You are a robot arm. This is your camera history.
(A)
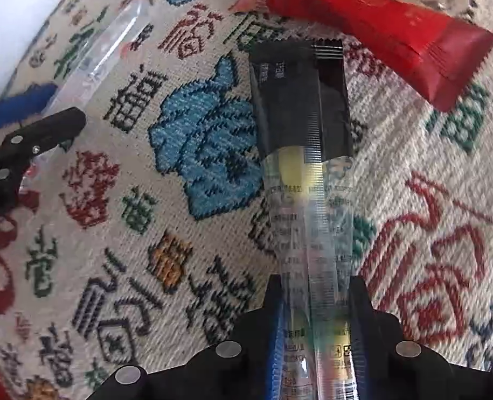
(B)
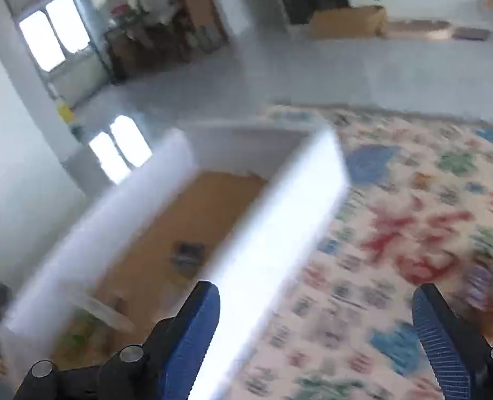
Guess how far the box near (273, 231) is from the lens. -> Depth: 32.7 cm.
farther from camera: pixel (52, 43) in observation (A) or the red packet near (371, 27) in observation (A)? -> That's pixel (52, 43) in observation (A).
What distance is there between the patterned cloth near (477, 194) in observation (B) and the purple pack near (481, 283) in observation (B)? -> Approximately 13.6 cm.
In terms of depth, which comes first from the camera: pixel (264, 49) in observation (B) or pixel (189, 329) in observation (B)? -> Closer: pixel (189, 329) in observation (B)
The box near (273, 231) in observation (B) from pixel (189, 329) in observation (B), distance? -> ~24.3 cm
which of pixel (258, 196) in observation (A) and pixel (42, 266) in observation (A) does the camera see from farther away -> It's pixel (42, 266) in observation (A).
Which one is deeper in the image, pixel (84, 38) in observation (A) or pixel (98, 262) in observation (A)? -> Pixel (84, 38) in observation (A) is more distant.
